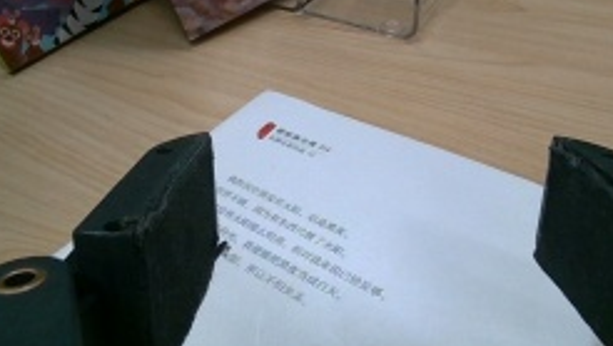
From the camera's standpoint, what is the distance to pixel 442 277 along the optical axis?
15.2cm

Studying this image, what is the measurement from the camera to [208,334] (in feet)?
0.481

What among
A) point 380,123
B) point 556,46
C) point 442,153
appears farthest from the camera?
point 556,46

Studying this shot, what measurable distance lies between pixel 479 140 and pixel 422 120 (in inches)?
1.19

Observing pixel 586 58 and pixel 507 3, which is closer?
pixel 586 58

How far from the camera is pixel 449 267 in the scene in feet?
0.504

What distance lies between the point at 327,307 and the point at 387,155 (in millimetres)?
64

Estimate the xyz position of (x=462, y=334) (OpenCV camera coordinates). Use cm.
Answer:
(4.0, 4.2, 13.9)

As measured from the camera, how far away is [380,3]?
0.352m

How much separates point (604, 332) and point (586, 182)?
2.3cm

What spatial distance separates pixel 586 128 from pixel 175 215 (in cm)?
22.9

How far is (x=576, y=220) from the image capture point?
0.086m

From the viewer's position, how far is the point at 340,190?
0.180 metres

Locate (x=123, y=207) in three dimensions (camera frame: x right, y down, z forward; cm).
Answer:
(-2.4, 0.5, 7.4)

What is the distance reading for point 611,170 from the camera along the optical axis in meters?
0.081

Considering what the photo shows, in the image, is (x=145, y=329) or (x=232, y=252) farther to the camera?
(x=232, y=252)

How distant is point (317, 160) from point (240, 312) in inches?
2.50

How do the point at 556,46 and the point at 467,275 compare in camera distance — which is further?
the point at 556,46

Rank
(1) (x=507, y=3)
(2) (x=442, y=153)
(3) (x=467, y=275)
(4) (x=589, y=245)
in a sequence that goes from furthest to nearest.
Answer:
(1) (x=507, y=3)
(2) (x=442, y=153)
(3) (x=467, y=275)
(4) (x=589, y=245)

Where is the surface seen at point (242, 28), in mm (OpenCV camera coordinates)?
(-41, -94, 350)

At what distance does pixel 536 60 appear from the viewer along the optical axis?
294 millimetres

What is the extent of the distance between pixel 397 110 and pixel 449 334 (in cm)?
15.2

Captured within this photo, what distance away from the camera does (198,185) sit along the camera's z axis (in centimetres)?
9.1
